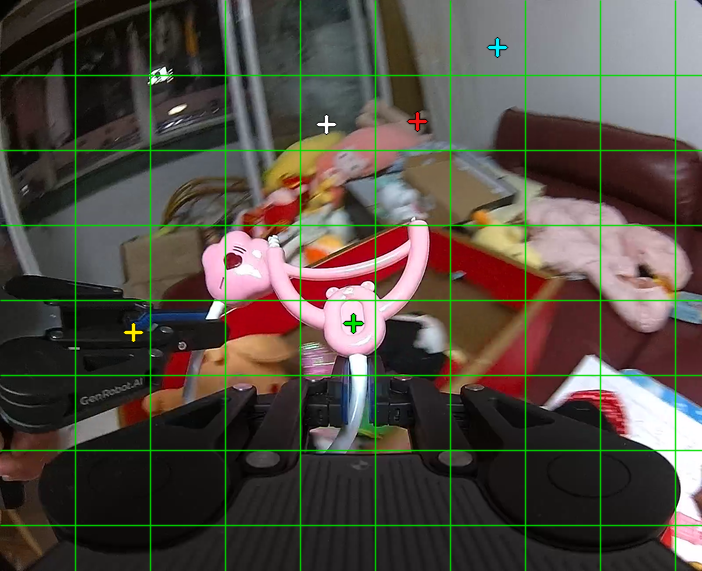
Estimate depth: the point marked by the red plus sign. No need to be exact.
About 141 cm
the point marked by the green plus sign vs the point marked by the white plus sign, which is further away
The point marked by the white plus sign
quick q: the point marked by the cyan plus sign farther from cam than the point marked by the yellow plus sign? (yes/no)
Yes
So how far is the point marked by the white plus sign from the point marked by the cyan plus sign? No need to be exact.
About 104 cm
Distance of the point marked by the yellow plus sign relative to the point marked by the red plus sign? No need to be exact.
About 155 cm
